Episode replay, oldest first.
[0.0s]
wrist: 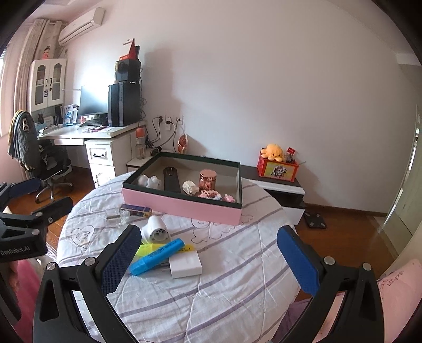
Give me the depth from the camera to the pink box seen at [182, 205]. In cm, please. Approx. 34.2 cm
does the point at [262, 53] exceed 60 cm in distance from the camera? Yes
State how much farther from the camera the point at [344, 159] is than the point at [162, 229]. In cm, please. Approx. 100.5 cm
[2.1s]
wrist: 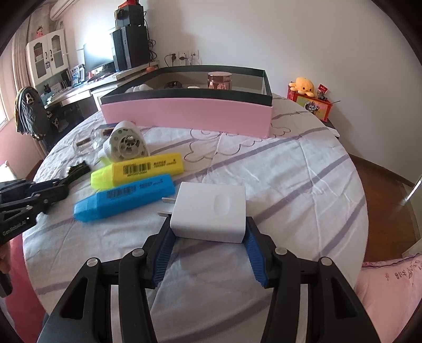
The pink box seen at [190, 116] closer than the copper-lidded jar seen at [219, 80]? Yes
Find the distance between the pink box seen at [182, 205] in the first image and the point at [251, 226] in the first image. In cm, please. Approx. 15.8 cm
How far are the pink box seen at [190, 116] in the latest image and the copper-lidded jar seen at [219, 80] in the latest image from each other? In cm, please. Approx. 11.0 cm
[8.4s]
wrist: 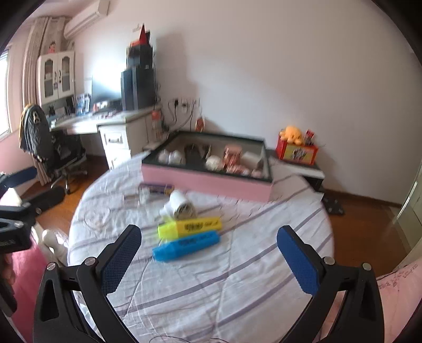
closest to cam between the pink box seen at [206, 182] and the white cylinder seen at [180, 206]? The white cylinder
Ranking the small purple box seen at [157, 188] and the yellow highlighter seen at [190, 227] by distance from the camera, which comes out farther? The small purple box
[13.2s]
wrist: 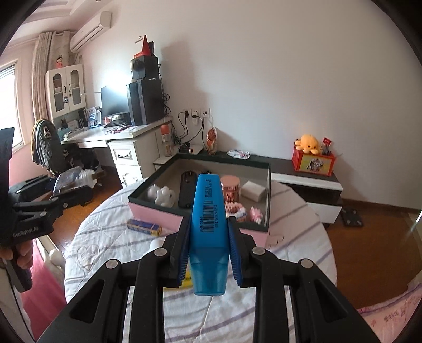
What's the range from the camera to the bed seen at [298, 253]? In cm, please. Approx. 23.5 cm
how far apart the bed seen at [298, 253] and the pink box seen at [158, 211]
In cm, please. Approx. 26.8 cm
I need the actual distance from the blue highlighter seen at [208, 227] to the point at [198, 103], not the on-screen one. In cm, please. Approx. 137.2 cm
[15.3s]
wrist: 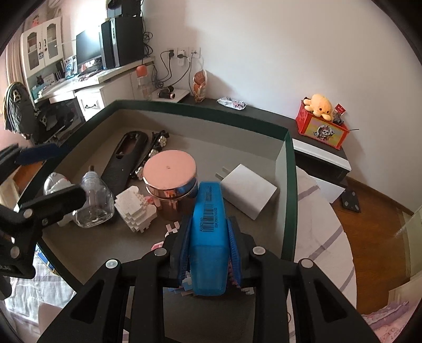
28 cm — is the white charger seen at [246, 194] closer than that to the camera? Yes
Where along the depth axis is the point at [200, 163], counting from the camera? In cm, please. Approx. 20.8 cm
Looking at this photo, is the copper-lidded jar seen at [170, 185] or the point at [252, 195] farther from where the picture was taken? The point at [252, 195]
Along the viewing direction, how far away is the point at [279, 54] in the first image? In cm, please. Approx. 98.7 cm
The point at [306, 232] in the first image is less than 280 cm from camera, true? Yes
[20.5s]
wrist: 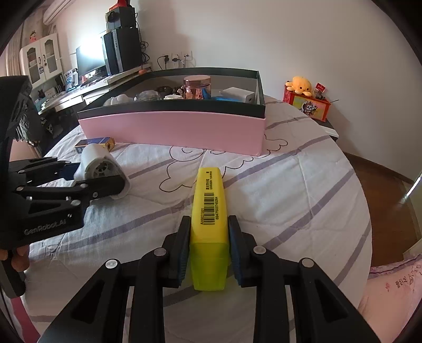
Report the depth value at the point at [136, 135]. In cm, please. Approx. 19.3 cm
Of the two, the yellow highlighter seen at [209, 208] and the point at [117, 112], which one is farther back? The point at [117, 112]
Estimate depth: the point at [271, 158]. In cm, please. Approx. 16.7 cm
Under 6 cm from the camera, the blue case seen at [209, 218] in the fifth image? No
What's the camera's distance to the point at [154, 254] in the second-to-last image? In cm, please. Approx. 7.4 cm
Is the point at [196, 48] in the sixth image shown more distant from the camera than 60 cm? Yes
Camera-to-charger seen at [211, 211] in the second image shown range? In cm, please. Approx. 10.5 cm
